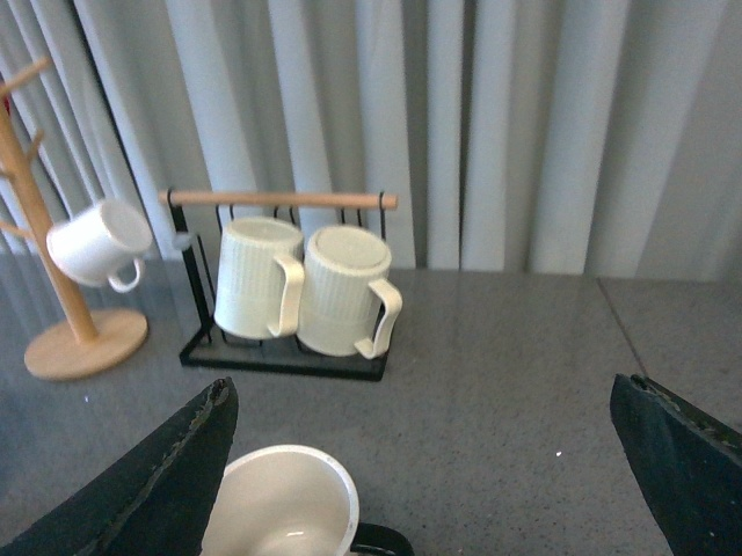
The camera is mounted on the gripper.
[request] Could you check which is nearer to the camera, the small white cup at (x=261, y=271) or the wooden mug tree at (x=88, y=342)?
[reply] Going with the small white cup.
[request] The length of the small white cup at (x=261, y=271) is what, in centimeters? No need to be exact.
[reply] close to 12cm
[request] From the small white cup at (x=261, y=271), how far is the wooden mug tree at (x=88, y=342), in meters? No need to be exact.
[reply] Roughly 0.28m.
